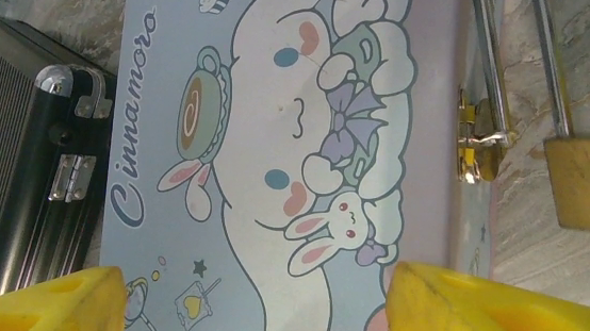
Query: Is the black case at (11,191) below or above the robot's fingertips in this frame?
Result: Above.
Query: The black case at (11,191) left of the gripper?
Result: Yep.
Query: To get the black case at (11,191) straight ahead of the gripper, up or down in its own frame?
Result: down
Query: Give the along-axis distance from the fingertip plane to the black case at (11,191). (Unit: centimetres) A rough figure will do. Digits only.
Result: 14
